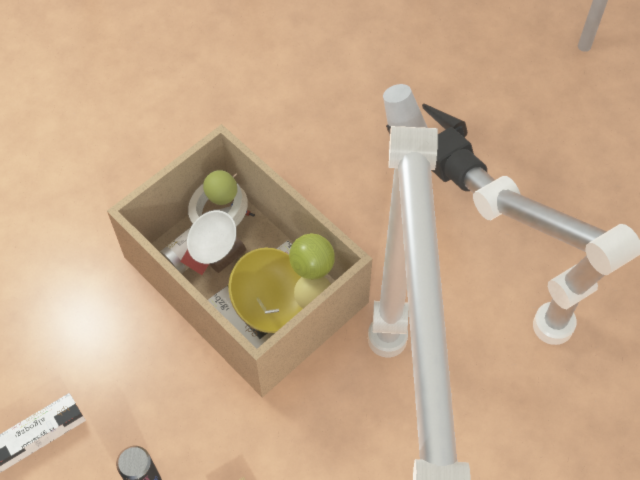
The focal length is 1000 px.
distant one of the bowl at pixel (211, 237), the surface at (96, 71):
The surface at (96, 71)
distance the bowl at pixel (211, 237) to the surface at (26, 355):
39 cm
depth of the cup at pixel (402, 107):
185 cm
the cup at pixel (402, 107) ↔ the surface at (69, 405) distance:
80 cm
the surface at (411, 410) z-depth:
171 cm
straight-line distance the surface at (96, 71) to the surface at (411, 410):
96 cm
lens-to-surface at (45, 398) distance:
172 cm
